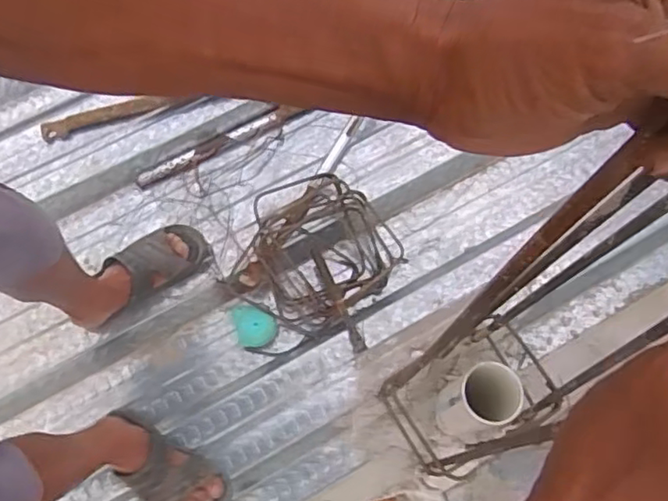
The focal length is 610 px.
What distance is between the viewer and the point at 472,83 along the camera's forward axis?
0.206 m

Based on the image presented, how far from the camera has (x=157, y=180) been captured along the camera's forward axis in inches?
50.87

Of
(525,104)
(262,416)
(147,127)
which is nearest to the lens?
(525,104)

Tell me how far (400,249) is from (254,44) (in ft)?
3.325

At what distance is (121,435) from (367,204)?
61.0 cm

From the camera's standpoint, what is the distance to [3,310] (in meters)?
1.219

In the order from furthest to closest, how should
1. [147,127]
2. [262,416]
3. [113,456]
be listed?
1. [147,127]
2. [262,416]
3. [113,456]

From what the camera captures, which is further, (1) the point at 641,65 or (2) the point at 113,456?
(2) the point at 113,456

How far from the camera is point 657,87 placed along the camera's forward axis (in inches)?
6.96

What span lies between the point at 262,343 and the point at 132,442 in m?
0.293

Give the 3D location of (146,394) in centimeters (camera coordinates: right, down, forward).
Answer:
(-35.4, 27.2, 115.7)

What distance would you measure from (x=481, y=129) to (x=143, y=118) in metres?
1.191

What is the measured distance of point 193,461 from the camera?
1.050 metres

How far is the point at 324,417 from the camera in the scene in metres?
1.095

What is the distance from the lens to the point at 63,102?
4.523 ft

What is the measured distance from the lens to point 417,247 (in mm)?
1250

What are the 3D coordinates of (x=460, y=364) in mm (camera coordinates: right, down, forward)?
(232, 211, 1128)

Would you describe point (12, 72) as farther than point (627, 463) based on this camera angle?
Yes

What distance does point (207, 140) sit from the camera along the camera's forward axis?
51.62 inches

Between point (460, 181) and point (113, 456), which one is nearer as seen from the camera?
point (113, 456)

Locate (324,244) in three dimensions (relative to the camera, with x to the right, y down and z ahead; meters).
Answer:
(-0.019, -0.012, 1.222)

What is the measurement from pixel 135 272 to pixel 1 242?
0.469 meters

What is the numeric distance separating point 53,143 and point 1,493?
0.843 metres
